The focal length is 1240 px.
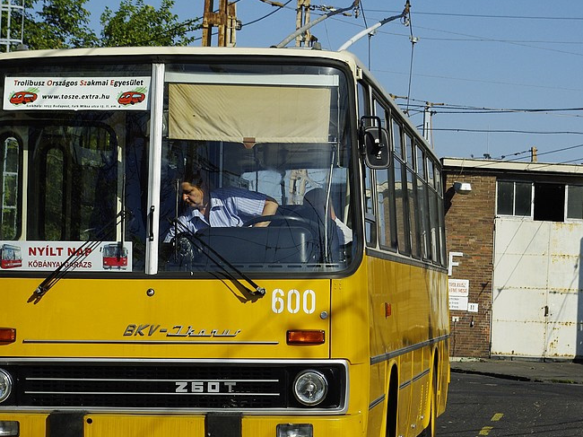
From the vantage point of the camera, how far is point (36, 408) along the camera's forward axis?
7376 millimetres

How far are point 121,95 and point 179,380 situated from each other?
1.83 m

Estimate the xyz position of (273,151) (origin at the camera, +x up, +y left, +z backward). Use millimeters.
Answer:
(414, 113, -7645)

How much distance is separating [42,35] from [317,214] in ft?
143

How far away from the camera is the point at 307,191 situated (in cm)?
761

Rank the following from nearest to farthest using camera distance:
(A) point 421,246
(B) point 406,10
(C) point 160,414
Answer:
(C) point 160,414 → (A) point 421,246 → (B) point 406,10

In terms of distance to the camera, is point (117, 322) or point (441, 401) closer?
point (117, 322)

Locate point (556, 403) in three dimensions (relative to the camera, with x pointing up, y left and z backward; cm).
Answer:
(-338, -485, -2271)

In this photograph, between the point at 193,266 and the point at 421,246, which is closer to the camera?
the point at 193,266

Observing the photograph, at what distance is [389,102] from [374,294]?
2.10 m

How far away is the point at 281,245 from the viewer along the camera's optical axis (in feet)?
24.6

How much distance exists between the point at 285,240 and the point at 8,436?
2.03 m

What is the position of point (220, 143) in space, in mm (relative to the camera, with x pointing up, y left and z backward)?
(465, 441, -7659)

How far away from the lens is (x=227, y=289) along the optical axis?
7.41 metres

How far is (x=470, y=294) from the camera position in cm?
4681

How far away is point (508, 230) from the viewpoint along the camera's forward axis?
47250 mm

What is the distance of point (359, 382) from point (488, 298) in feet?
132

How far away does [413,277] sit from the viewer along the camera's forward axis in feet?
35.5

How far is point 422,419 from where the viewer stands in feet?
38.5

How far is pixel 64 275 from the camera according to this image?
7525 millimetres

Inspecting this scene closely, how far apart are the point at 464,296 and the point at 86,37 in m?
19.1

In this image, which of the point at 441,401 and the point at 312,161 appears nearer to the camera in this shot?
the point at 312,161

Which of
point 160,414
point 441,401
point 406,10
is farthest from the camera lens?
point 406,10
